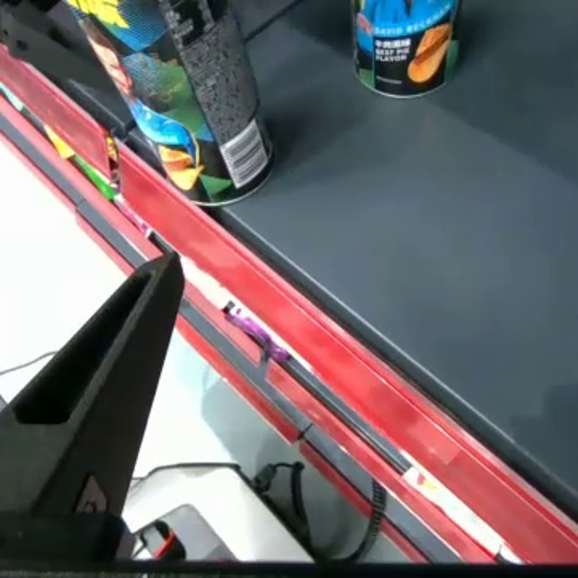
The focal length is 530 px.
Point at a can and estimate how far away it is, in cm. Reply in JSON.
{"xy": [167, 42], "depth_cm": 19.8}
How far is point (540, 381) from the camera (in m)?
0.240
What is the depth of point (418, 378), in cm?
24.7
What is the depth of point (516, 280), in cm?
26.4
